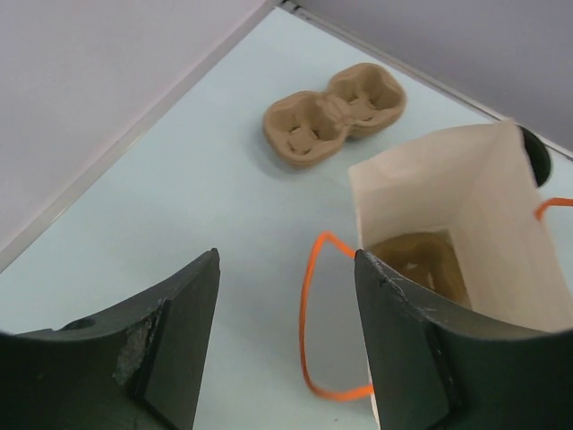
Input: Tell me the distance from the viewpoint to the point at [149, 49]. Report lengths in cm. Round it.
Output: Along the camera's viewing axis, the point at [149, 49] is 50 cm out.
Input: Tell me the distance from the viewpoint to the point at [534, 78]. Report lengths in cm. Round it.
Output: Along the camera's viewing axis, the point at [534, 78] is 57 cm out.
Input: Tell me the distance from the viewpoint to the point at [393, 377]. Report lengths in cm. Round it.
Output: Along the camera's viewing axis, the point at [393, 377] is 10 cm out.
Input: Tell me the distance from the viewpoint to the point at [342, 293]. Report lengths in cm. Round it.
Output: Along the camera's viewing axis, the point at [342, 293] is 46 cm out.
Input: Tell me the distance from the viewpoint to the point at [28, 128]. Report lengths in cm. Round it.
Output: Along the camera's viewing axis, the point at [28, 128] is 41 cm out.
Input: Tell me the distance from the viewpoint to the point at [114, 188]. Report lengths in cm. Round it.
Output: Along the camera's viewing axis, the point at [114, 188] is 50 cm out.
